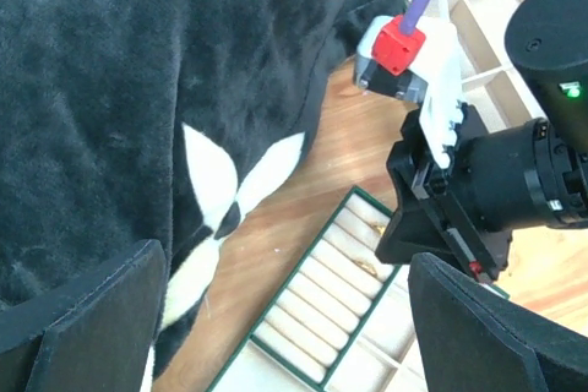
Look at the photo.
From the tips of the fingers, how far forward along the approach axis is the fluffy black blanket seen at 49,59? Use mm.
124 millimeters
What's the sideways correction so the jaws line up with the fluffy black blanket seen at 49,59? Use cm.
left: 11.4 centimeters
